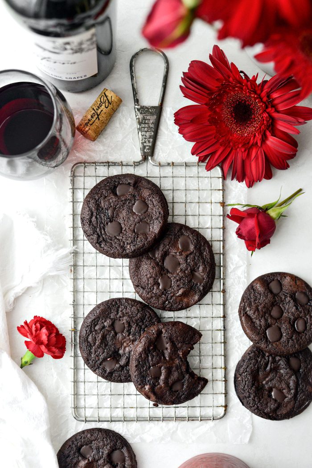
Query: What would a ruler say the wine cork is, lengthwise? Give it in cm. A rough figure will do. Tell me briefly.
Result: At its longest, the wine cork measures roughly 4 centimetres.
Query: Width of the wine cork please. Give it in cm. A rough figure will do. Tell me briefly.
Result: The real-world width of the wine cork is close to 2 centimetres.
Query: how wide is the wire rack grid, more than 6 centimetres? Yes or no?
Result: yes
